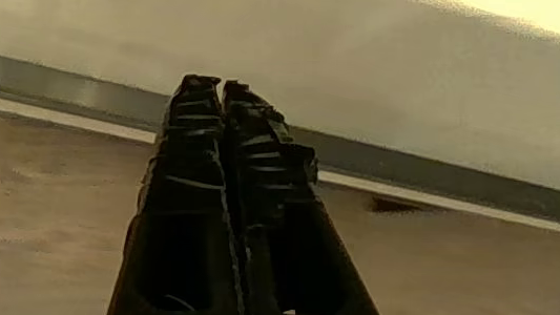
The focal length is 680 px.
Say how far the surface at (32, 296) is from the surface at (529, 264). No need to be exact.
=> 48 cm
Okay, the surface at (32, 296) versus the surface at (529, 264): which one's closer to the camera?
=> the surface at (32, 296)
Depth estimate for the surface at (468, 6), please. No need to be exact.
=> 18 cm
